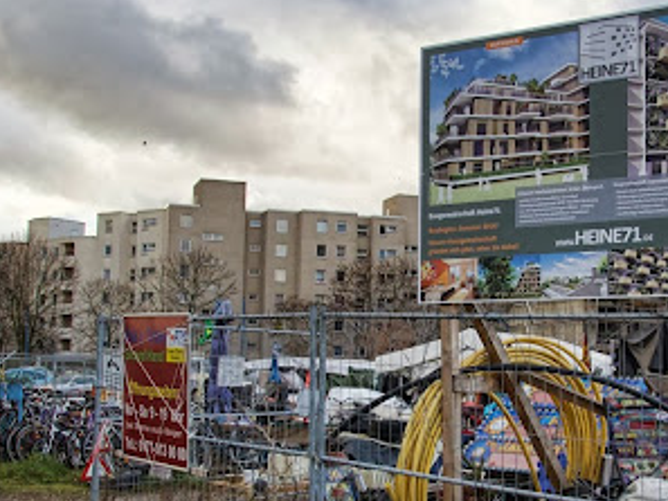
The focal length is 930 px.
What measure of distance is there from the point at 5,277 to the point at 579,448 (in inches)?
1908

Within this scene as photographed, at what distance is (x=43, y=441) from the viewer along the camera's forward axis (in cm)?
1591

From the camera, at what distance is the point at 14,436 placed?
15.9m

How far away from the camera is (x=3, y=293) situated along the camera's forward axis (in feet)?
171

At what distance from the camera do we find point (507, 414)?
719 centimetres

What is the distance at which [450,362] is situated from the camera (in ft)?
23.6

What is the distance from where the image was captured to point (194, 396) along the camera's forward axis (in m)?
8.34

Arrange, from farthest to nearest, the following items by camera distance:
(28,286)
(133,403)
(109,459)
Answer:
(28,286)
(109,459)
(133,403)

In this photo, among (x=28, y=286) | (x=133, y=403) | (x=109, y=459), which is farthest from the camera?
(x=28, y=286)

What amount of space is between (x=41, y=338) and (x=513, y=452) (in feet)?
171

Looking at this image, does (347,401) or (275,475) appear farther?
(347,401)

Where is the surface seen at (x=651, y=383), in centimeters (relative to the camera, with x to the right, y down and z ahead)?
(221, 92, 625)

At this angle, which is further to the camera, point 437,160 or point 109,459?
point 109,459

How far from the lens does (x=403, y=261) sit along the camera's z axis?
7136cm

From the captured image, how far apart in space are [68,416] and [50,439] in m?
0.50

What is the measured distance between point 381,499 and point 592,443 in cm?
184

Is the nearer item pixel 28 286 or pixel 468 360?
pixel 468 360

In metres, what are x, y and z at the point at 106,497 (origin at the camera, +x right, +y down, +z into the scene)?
(-2.11, 2.31, 8.75)

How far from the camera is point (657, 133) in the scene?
656 centimetres

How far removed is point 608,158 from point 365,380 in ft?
11.8

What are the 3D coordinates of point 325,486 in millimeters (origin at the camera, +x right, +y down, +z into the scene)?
(-60, 1641, 6376)

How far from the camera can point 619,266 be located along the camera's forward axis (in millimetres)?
6673

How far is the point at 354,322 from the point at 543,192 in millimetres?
1790
